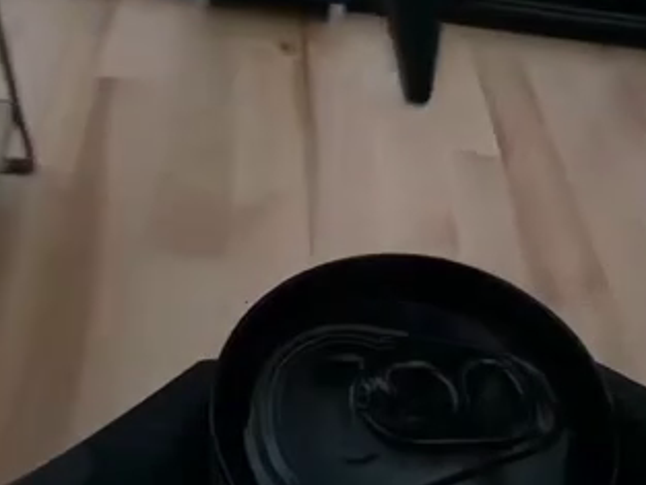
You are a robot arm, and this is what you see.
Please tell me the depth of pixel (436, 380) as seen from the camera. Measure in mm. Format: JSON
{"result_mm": 91}
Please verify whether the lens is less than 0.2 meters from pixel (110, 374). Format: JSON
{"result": false}
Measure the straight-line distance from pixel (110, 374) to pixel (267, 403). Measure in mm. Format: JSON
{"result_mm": 256}
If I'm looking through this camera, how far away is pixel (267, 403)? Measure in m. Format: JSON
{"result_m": 0.088}
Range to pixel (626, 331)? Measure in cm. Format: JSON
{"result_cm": 38.5}
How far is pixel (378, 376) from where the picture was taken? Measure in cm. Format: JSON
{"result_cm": 9.1}
